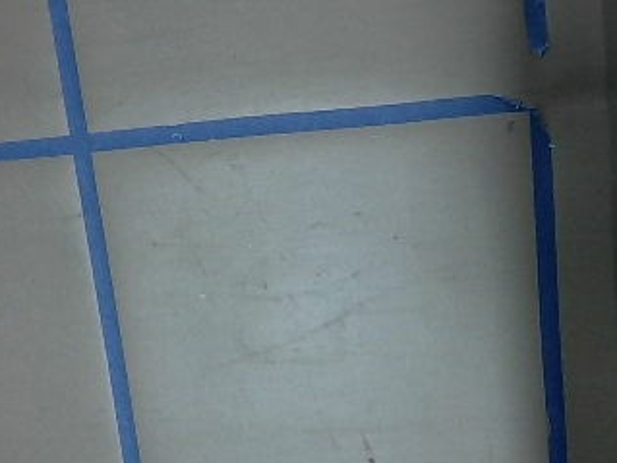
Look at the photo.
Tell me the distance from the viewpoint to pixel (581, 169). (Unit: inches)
17.7 in.
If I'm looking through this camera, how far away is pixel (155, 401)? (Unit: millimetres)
515 mm.
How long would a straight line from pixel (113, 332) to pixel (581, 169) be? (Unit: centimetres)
27.0 cm.
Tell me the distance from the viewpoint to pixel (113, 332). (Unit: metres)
0.510 m.
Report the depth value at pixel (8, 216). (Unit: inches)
19.8 in.
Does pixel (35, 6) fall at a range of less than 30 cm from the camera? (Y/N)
N.
